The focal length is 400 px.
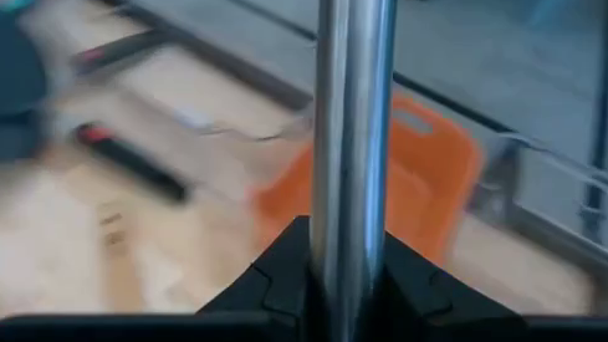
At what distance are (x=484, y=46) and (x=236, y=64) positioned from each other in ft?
7.486

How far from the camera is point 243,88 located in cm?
48.4

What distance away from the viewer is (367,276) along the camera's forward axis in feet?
0.227

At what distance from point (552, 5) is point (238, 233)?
3395mm

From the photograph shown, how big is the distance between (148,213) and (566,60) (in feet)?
9.160

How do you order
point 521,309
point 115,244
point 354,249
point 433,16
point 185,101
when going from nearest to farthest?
point 354,249 → point 115,244 → point 521,309 → point 185,101 → point 433,16

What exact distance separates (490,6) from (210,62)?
2.807 m

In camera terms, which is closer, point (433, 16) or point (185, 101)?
point (185, 101)

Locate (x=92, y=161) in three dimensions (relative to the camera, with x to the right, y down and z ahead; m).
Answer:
(-0.203, -0.010, 0.382)

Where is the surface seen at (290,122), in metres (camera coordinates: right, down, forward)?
(-0.016, -0.055, 0.463)

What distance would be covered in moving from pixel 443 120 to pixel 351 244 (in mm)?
346

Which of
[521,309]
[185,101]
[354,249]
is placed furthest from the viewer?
[185,101]

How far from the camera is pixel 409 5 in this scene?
8.322 ft

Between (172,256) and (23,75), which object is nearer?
(172,256)

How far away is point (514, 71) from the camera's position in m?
2.258

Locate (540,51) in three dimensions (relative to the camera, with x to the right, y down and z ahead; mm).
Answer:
(1424, -721, 2457)

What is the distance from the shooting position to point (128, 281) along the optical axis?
0.317 m

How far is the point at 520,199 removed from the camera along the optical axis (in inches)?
16.82

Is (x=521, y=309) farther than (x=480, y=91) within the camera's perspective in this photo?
No

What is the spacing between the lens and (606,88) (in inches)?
91.22

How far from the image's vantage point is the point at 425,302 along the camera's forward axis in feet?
0.204

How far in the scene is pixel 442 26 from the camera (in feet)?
7.983

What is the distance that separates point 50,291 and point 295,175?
21.2cm
